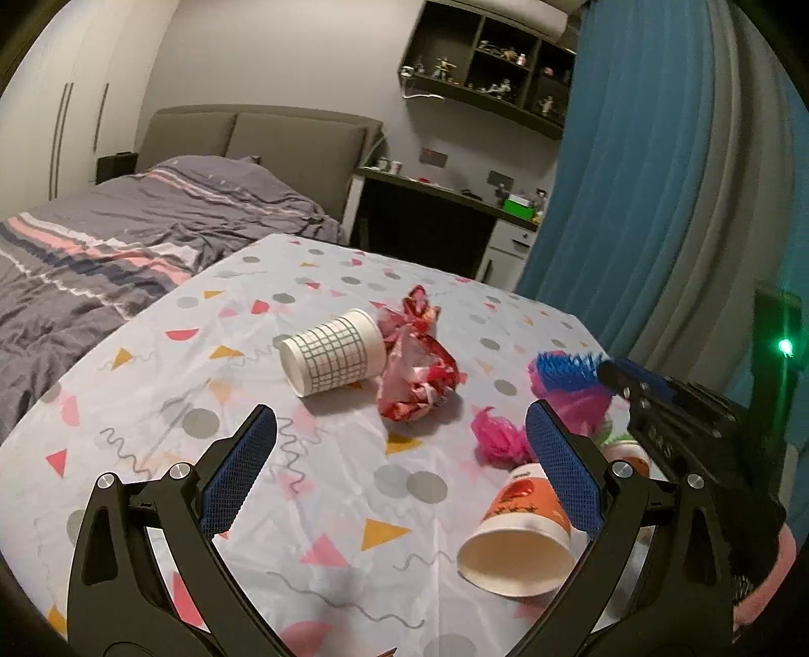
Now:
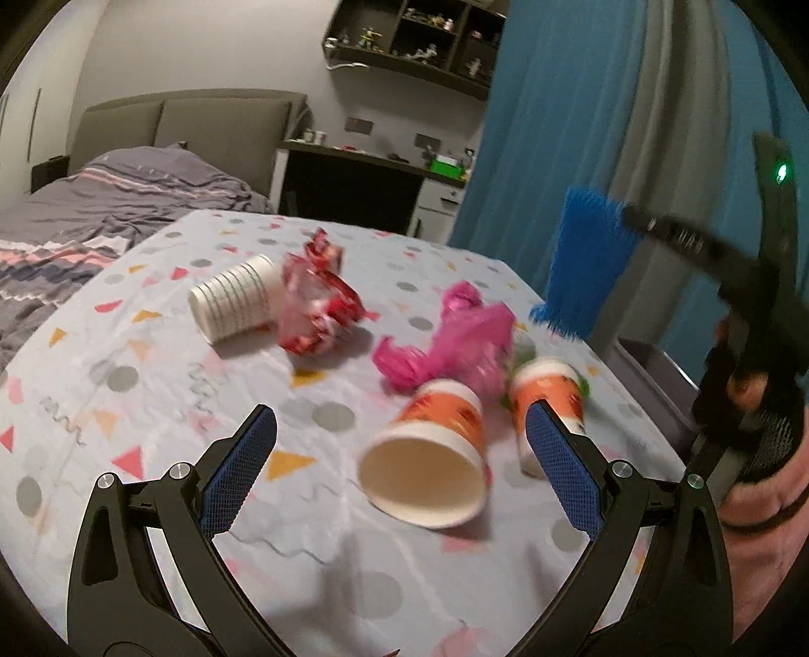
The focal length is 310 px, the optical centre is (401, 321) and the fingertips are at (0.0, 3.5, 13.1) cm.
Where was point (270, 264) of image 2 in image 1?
[370, 322]
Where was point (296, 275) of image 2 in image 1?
[400, 339]
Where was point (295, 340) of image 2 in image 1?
[393, 406]
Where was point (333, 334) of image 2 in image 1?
[431, 402]
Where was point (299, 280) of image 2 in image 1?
[402, 345]
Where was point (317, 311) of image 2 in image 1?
[418, 378]
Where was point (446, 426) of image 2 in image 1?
[549, 517]
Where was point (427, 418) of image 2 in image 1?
[532, 508]
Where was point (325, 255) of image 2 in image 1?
[425, 316]
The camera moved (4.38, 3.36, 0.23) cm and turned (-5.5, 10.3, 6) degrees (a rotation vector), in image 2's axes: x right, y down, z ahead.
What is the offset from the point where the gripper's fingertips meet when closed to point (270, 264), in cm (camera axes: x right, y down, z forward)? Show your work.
In image 1: (370, 322)
Lens distortion: too large to triangulate
Depth ≈ 26.9 cm
Right of the camera ≈ -12.4 cm
Down from the camera ≈ -5.4 cm
From the fingertips = (right, down, depth) - fingertips = (-12.4, -5.4, 26.9) - (0.0, 3.5, 13.1) = (-12.4, -8.9, 13.8) cm
Between the fingers? no
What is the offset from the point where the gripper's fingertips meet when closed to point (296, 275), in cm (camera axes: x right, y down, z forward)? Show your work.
In image 1: (400, 339)
Lens distortion: too large to triangulate
Depth ≈ 26.6 cm
Right of the camera ≈ -9.5 cm
Down from the camera ≈ -4.2 cm
From the fingertips = (right, down, depth) - fingertips = (-9.5, -4.2, 26.6) - (0.0, 3.5, 13.1) = (-9.5, -7.7, 13.5) cm
Between the fingers? no
